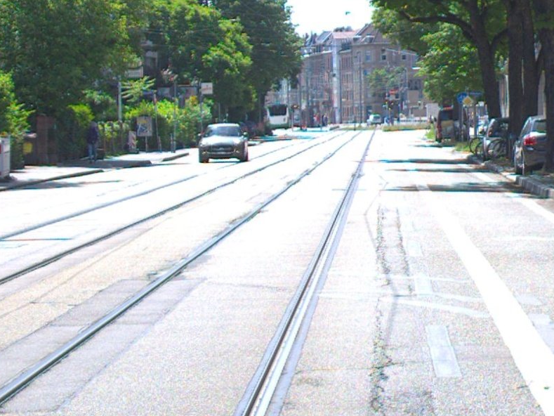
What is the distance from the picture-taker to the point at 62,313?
58.5 feet

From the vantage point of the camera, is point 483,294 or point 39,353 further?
point 483,294

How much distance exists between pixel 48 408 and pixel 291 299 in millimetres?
6915

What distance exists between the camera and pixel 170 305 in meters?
18.4

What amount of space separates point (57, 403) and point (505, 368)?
8.75ft

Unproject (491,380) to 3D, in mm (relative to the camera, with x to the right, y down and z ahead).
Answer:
(1154, 922, 12913)

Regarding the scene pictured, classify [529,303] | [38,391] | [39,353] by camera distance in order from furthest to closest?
[529,303] → [39,353] → [38,391]

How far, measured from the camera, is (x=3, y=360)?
14486mm

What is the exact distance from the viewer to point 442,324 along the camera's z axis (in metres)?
16.4

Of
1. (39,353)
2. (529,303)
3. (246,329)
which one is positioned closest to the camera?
(39,353)

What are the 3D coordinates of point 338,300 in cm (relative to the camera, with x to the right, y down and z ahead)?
(48, 71, 1872)

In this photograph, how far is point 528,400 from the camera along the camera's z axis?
39.4 ft

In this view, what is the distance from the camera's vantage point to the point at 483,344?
14.9m

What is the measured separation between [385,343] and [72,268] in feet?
27.2

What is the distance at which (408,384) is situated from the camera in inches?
509

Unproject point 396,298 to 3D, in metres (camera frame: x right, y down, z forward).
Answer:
(0.93, 0.70, 18.79)

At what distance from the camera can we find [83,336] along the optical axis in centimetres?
1604

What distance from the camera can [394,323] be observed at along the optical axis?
1658 centimetres

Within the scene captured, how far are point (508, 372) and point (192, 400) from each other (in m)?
1.91

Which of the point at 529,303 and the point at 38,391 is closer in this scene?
the point at 38,391

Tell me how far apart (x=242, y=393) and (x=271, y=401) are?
209 mm

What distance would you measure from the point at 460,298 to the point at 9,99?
56.6 metres
